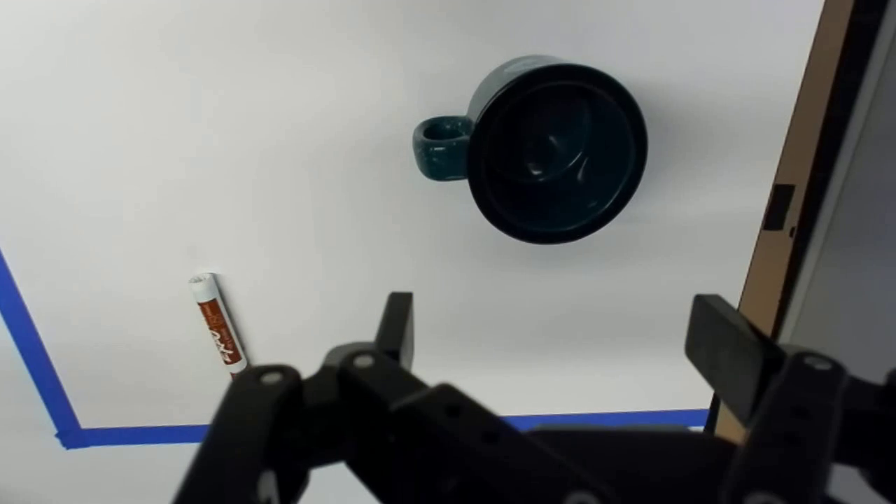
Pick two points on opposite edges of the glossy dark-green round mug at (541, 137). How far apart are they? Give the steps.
Actual size ≈ 10.2 cm
Opposite edges: (484, 216), (591, 68)
Size in pixels = √((591 - 484)² + (216 - 68)²) = 183 px
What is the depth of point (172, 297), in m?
0.429
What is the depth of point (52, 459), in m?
0.518
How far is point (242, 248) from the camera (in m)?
0.408
